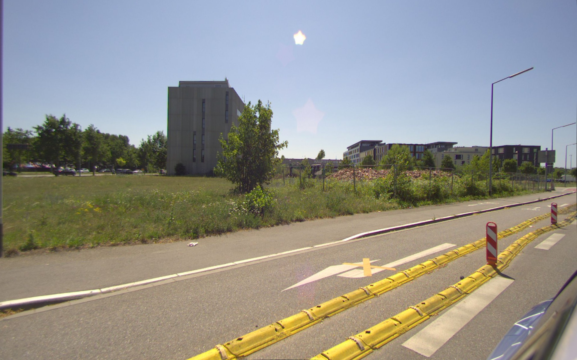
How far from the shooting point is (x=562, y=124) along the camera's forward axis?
132 ft

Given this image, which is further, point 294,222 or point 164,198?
point 164,198

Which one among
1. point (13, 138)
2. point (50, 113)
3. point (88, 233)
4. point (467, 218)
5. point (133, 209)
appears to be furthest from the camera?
point (13, 138)

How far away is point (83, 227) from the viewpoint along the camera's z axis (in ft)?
21.7

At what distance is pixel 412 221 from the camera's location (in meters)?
9.72

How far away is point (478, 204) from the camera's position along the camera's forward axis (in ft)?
53.1

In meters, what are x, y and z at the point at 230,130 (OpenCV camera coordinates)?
(-3.03, -2.44, 16.57)

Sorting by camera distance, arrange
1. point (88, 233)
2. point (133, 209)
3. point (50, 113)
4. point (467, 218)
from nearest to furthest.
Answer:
point (88, 233), point (133, 209), point (467, 218), point (50, 113)

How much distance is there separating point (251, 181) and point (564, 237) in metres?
12.6

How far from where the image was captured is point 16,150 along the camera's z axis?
72.6m

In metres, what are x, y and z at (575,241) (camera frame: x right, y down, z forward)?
(6.97, 1.50, 7.16)

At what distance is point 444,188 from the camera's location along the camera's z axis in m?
17.8

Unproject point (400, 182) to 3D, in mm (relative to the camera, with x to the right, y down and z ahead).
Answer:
(5747, 306, 14826)

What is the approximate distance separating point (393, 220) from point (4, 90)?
9.73 metres

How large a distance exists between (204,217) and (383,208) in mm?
7721

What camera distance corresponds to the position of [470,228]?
29.4 feet

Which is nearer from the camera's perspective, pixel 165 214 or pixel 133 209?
pixel 165 214

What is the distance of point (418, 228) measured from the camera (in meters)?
8.84

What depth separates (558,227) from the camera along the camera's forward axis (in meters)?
9.30

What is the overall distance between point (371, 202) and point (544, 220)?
604cm

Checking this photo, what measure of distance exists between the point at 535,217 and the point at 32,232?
598 inches

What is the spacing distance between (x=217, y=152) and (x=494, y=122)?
2028 cm

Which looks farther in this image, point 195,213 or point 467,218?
point 467,218
